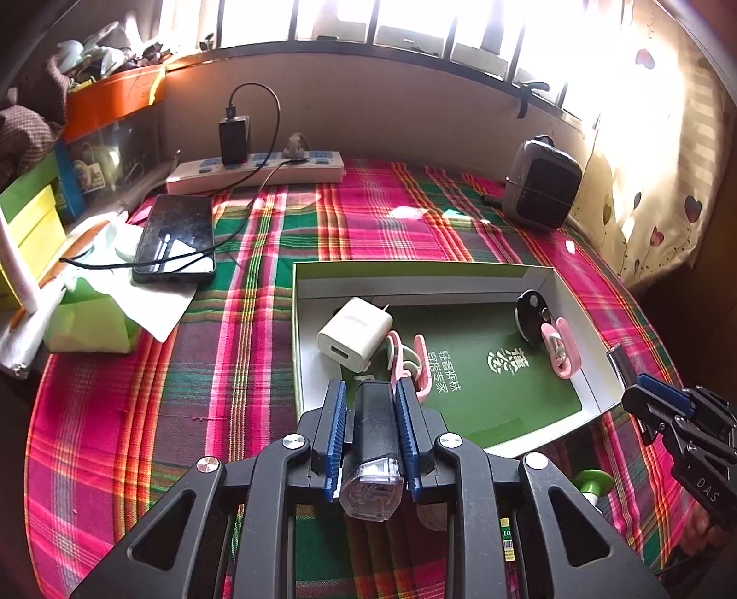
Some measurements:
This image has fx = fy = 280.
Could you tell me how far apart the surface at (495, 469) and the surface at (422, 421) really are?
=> 1.2 inches
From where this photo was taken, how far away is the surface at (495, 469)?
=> 2.6 inches
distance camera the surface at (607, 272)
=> 13.7 inches
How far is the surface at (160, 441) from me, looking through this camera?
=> 4.8 inches
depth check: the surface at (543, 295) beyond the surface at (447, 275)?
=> yep
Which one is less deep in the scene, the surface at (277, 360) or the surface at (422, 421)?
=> the surface at (422, 421)
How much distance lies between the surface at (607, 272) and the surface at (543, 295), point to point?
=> 9.9 inches
